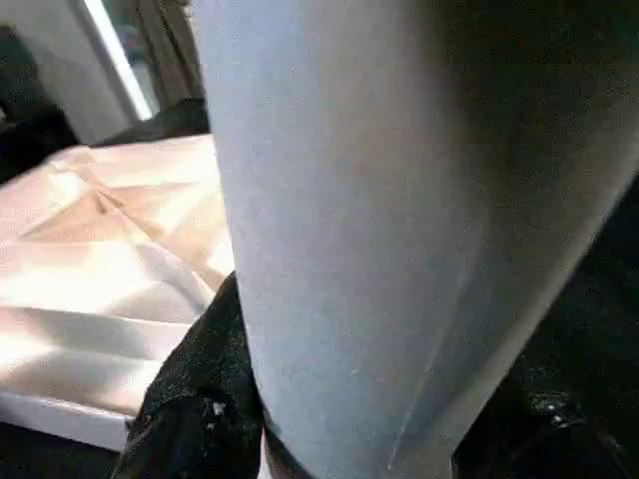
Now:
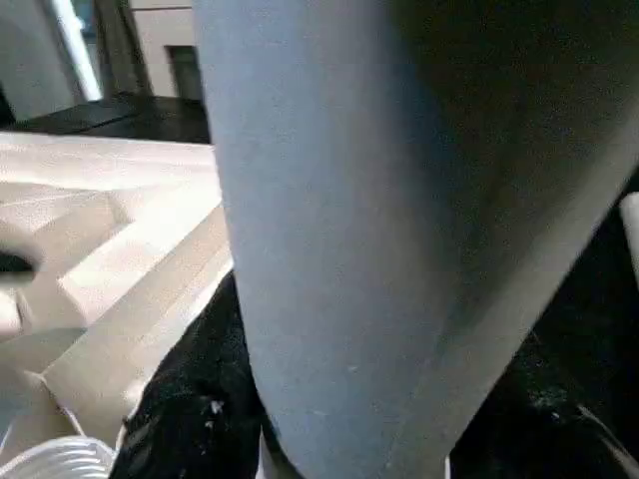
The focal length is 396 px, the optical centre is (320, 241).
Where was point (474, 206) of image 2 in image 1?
out of view
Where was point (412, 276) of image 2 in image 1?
out of view
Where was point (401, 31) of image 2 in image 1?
out of view
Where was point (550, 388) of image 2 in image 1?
on the gripper
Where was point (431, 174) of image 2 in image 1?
out of view
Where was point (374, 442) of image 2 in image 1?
out of view
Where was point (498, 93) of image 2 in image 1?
out of view
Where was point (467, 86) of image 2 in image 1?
out of view
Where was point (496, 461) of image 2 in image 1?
on the gripper
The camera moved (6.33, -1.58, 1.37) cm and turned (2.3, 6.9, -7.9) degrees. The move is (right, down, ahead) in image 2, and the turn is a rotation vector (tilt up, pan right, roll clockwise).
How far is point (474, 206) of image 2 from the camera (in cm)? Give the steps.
Same point in image 1: out of view, so can't triangulate
Depth: about 4.3 cm
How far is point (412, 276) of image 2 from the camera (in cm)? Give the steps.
Same point in image 1: out of view, so can't triangulate
Depth: about 4.9 cm
